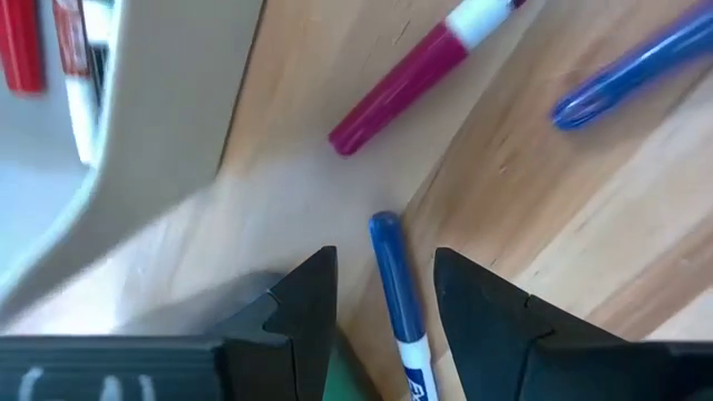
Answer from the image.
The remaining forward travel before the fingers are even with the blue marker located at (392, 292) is 9 millimeters.
